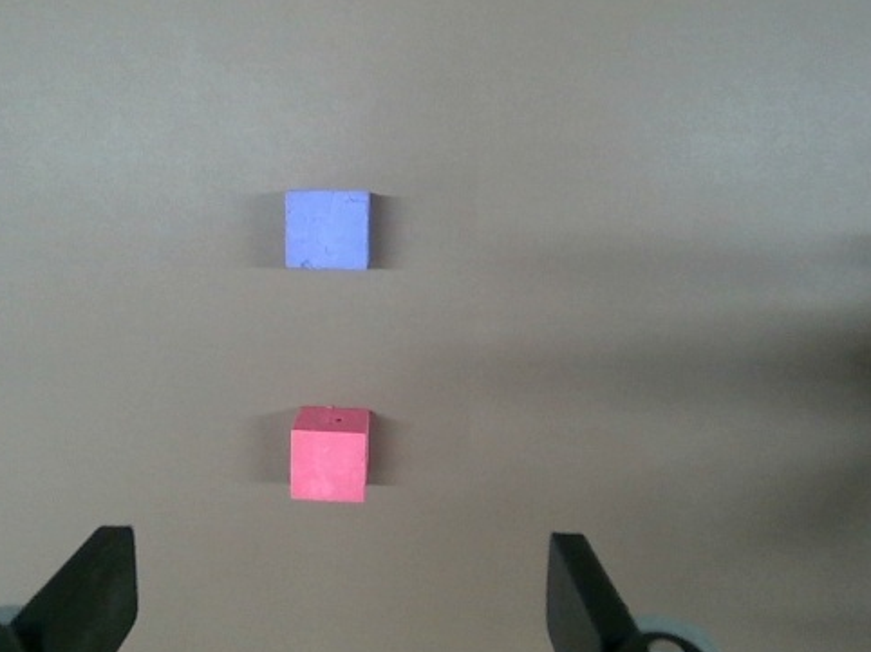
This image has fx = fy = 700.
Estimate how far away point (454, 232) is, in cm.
58.4
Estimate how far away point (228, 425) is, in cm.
61.6
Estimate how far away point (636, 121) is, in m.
0.566
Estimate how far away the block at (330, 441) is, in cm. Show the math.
Physical size ≈ 7.8 cm
Edges: (330, 407), (330, 501)
Size in the image = 501 − 407 = 94 px
Distance = focal length × physical size / size in the image = 700 × 7.8 / 94 = 58.1 cm
